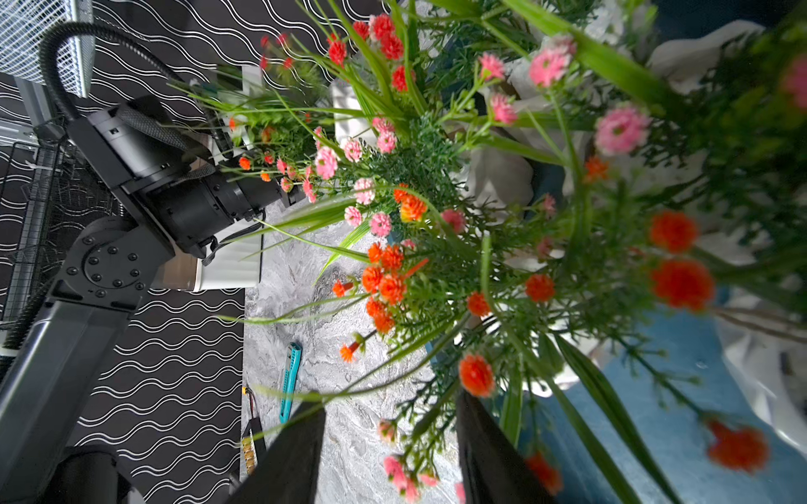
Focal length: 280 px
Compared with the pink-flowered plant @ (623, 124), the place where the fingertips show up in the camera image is lower.
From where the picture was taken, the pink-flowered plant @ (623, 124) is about 7.3 centimeters away.
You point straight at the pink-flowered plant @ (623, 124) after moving 5.9 centimeters right and 8.2 centimeters up.
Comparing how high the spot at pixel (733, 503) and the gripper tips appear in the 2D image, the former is lower.
